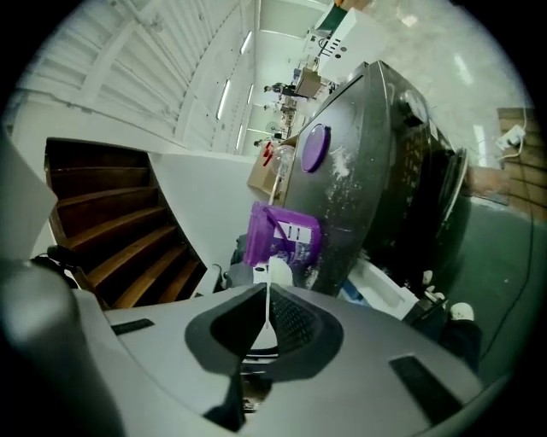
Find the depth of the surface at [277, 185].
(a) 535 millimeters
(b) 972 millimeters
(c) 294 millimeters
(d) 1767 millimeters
b
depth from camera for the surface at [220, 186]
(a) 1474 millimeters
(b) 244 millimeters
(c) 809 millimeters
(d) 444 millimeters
a
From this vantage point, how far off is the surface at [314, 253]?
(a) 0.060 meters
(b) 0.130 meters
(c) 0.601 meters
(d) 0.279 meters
d
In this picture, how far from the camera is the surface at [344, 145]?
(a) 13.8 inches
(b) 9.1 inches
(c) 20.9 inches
b
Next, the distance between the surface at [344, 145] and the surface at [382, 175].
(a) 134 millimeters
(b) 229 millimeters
a
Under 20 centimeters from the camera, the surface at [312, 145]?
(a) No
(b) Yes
a
